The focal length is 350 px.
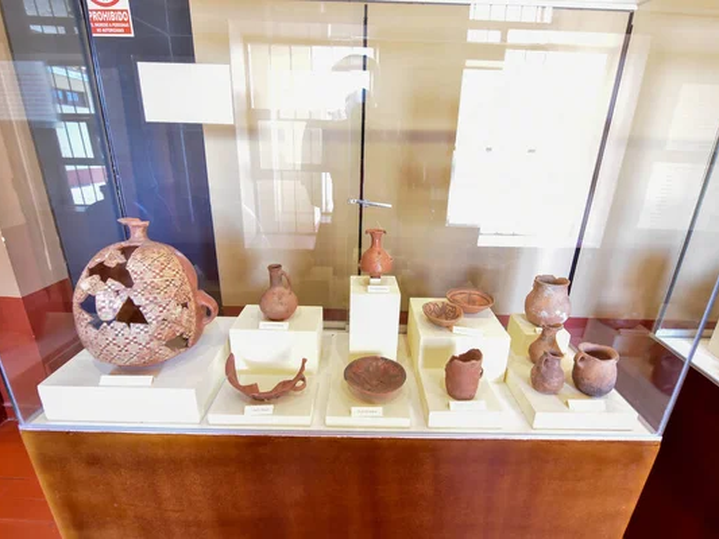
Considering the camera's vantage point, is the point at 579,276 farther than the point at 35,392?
Yes

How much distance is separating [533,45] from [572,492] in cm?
136

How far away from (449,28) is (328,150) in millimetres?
552

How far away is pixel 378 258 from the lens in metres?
1.09

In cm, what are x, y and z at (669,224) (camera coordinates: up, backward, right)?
(17, -128, 114)

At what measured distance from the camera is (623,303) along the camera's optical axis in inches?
54.9

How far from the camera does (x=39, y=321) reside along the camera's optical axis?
1423mm

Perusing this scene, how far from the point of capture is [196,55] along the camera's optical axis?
3.75 ft

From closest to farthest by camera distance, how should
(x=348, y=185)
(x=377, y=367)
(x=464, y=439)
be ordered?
1. (x=464, y=439)
2. (x=377, y=367)
3. (x=348, y=185)

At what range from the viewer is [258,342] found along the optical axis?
1047 millimetres

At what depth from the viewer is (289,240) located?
1.36 m

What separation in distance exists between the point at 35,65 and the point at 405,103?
1.28m

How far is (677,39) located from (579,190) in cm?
53

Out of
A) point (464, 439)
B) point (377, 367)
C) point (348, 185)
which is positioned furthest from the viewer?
point (348, 185)

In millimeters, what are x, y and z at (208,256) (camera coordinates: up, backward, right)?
(50, -1388, -593)

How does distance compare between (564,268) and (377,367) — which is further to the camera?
(564,268)

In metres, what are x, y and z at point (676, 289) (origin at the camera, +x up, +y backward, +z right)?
(-0.07, -1.28, 1.17)

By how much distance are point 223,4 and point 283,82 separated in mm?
291

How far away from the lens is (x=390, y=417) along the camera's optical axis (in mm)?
904

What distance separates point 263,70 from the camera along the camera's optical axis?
1170mm

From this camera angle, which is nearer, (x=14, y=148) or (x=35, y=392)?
(x=35, y=392)

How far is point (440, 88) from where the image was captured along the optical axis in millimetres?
1205

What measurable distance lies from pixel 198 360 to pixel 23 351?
0.63m
